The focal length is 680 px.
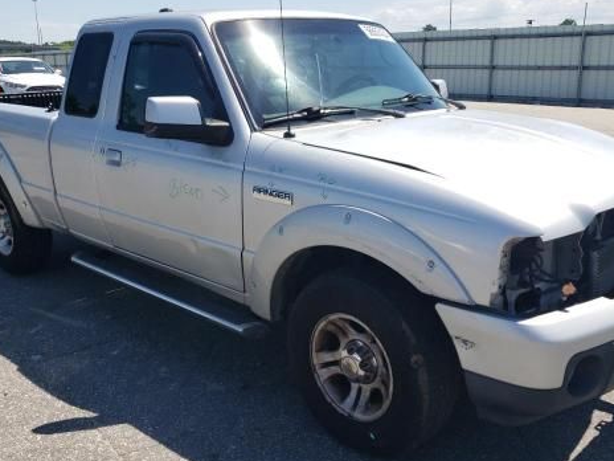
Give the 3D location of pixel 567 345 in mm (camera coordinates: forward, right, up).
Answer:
(2482, 959, -422)

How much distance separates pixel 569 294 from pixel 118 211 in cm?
276

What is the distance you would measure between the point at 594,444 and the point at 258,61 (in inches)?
101

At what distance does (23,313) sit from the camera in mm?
5031

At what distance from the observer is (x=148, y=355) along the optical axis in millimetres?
4283

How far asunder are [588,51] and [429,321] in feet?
84.0

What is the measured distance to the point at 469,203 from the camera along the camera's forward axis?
8.58ft

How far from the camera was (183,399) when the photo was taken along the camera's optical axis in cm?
373

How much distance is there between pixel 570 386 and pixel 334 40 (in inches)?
97.6

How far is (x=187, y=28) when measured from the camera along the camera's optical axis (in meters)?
3.84

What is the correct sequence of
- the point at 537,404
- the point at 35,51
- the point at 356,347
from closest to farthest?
the point at 537,404
the point at 356,347
the point at 35,51

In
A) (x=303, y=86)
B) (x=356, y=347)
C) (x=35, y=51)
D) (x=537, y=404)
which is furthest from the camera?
(x=35, y=51)

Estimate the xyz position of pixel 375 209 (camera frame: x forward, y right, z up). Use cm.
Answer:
(285, 28, 9)

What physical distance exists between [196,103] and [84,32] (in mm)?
1804

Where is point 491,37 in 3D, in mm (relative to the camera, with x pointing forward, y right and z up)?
(28309, 7609, 7921)

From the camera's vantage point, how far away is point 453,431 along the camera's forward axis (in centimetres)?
333

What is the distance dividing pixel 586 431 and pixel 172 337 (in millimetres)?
2610

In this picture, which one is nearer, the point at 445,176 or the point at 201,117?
the point at 445,176

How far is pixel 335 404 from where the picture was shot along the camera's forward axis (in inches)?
126

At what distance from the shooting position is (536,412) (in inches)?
101

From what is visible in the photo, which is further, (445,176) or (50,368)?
(50,368)

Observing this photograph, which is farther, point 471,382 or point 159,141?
point 159,141

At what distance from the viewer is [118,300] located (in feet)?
17.2
